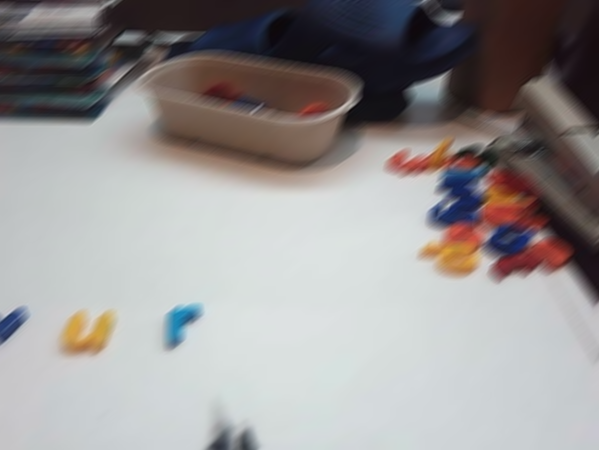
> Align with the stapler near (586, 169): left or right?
right
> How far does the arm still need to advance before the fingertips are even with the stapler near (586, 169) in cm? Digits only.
28.1
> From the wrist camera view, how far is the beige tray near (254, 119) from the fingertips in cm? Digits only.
35.3
